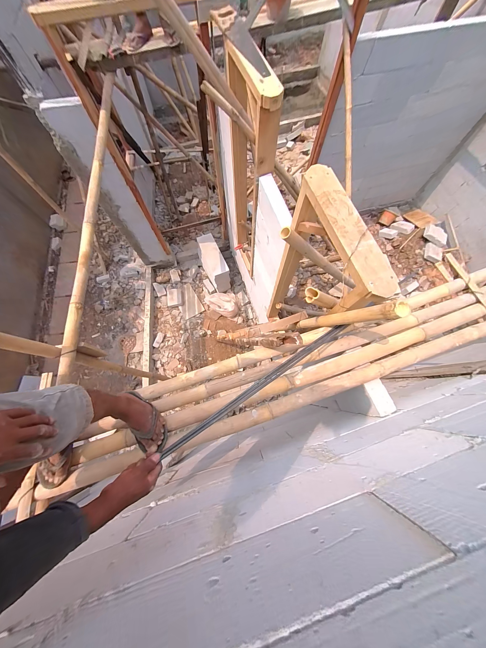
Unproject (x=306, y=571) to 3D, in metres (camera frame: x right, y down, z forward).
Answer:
(0.089, 0.348, 0.311)

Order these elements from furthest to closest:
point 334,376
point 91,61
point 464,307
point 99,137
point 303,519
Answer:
point 91,61, point 99,137, point 464,307, point 334,376, point 303,519

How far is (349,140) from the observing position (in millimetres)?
1973

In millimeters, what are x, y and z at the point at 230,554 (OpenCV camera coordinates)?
(-23, 421, 404)

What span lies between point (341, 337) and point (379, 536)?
2.388 ft

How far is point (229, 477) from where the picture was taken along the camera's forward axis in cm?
81.4

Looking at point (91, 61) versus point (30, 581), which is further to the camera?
point (91, 61)

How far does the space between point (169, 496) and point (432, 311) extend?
1.36 m

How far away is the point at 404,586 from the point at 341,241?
757mm

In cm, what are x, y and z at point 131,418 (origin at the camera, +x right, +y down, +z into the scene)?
(-38.2, 32.4, 75.7)

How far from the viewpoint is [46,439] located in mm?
393

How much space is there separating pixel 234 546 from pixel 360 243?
83.8 cm

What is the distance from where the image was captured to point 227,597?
0.31 meters

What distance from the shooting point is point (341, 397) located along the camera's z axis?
4.487ft

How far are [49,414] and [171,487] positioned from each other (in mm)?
708

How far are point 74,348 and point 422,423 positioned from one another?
1.40 meters

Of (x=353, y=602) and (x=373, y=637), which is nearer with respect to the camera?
(x=373, y=637)

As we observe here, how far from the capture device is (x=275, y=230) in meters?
1.50

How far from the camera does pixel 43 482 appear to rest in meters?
0.74

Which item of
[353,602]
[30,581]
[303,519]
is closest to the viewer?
[353,602]

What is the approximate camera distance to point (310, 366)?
2.976ft

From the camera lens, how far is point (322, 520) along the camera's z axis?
1.352ft

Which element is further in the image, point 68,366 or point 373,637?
point 68,366
